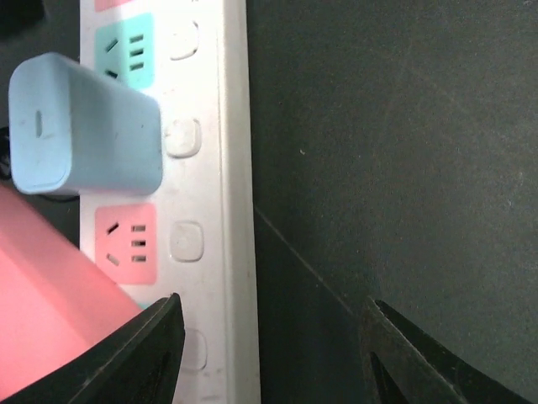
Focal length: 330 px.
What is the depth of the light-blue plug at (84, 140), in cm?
10.8
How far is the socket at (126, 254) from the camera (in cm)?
13.8
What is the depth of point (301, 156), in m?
0.148
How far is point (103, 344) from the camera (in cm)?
6.5
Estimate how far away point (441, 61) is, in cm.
13.0
